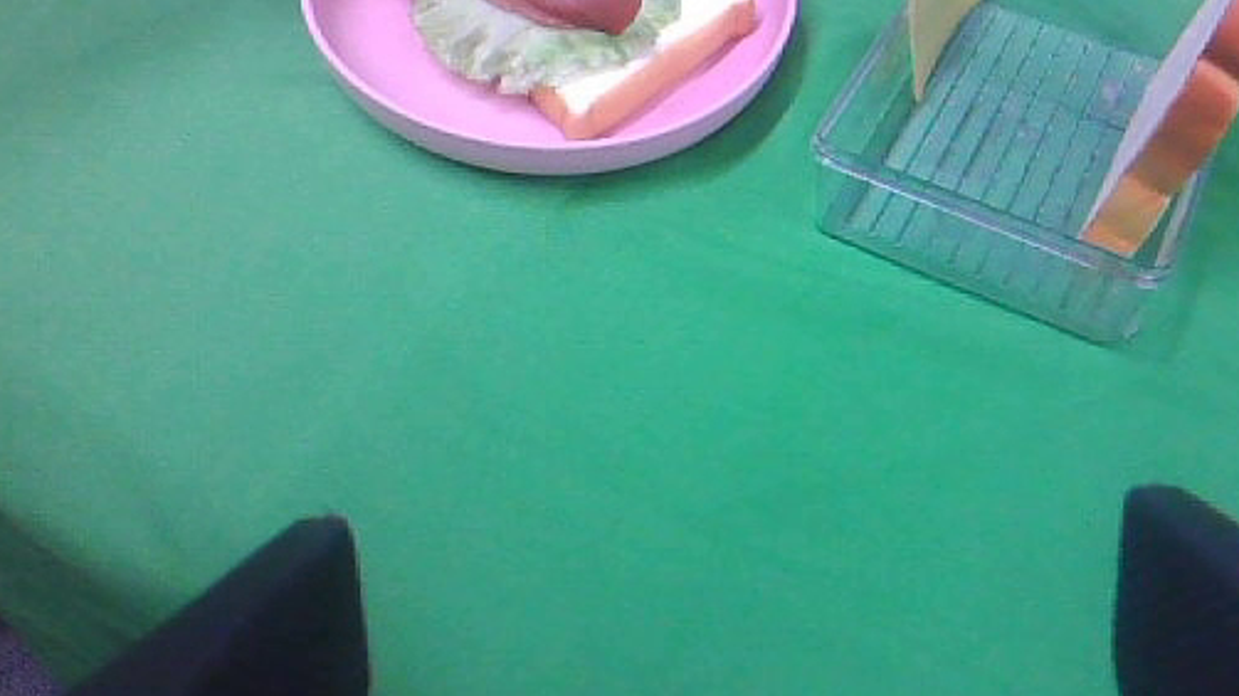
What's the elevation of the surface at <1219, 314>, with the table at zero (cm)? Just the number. 0.0
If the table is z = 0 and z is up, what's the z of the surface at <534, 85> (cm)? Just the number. 1.8
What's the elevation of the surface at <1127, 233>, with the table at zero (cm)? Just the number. 1.9
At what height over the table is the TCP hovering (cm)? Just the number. 23.9
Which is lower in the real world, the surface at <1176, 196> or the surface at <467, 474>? surface at <467, 474>
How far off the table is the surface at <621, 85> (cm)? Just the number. 2.0
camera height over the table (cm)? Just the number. 35.0
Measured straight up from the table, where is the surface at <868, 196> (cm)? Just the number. 2.5
